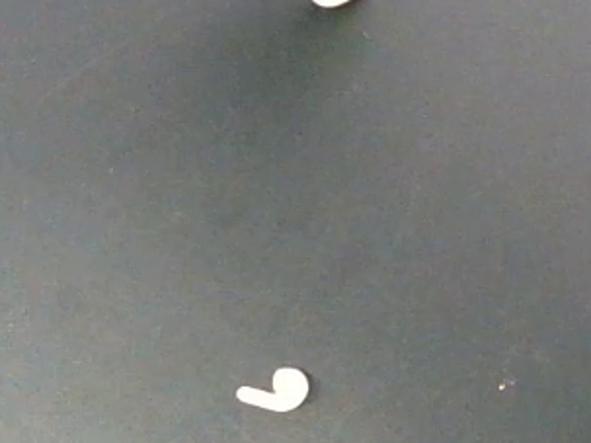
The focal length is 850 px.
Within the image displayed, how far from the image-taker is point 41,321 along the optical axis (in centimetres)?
42.6

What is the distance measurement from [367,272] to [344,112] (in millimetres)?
100

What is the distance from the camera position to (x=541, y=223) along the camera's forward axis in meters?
0.42

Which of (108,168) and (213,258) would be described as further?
(108,168)

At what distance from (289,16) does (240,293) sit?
0.597 feet

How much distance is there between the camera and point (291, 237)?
433mm

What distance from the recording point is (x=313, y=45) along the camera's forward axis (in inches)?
19.48

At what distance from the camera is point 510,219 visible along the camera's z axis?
0.42 meters

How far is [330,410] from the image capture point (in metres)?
0.39

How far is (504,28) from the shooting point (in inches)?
19.13

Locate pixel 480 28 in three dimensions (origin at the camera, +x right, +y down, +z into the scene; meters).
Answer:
(0.110, -0.114, 0.488)

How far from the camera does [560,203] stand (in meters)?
0.43

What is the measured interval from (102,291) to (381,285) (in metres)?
0.14

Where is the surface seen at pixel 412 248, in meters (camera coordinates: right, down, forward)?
(0.060, 0.014, 0.423)

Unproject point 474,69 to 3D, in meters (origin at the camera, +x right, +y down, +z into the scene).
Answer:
(0.103, -0.087, 0.474)

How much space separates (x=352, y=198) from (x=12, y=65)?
224mm

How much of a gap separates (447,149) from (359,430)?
6.21 inches

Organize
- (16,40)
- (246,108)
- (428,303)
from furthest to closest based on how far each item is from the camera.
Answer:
(16,40)
(246,108)
(428,303)

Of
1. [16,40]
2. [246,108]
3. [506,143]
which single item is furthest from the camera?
[16,40]

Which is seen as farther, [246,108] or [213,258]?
[246,108]

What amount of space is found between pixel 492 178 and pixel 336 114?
3.69 inches

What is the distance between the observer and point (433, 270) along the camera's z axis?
41.6cm

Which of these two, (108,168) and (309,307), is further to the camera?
(108,168)
